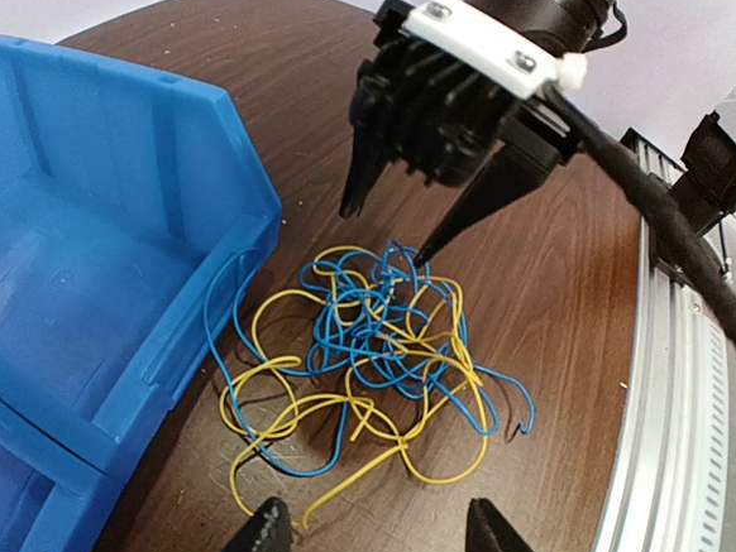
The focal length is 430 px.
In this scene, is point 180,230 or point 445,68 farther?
point 180,230

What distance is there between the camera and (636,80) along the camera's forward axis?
0.505 metres

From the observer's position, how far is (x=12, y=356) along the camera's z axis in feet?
0.583

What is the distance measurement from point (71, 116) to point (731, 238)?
29.88 inches

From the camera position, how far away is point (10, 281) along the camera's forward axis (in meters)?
0.203

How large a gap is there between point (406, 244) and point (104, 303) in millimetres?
200

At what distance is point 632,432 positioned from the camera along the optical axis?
0.246m

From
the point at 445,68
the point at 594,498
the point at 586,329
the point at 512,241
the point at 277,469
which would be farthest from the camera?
the point at 512,241

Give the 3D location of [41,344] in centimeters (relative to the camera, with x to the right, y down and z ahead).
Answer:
(-18.3, 3.5, 18.8)

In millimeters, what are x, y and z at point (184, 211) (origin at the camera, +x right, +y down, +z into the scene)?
(-105, -38, 227)

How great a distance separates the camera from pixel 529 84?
0.088m

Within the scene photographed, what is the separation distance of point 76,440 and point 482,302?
24.7cm

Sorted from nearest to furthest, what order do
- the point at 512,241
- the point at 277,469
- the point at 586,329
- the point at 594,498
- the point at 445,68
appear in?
the point at 445,68 → the point at 277,469 → the point at 594,498 → the point at 586,329 → the point at 512,241

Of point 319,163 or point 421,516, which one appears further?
point 319,163

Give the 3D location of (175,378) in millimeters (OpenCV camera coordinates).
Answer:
(-85, 44, 170)

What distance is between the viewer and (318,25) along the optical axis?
1.655 ft

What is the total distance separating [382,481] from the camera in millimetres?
197

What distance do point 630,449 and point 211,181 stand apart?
0.309 meters

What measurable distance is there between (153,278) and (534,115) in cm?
21.8

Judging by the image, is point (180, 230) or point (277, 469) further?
point (180, 230)

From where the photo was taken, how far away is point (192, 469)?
0.586ft

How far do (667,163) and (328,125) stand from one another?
0.537 m

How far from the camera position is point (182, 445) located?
0.184 m
